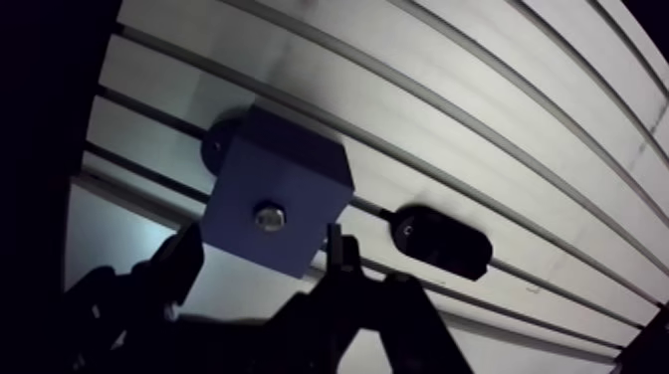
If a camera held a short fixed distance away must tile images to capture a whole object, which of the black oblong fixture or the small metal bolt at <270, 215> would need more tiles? the black oblong fixture
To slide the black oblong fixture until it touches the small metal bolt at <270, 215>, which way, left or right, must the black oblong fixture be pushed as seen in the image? left
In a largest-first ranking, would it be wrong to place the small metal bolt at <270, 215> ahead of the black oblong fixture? yes
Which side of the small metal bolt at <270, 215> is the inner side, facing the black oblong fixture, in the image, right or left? right
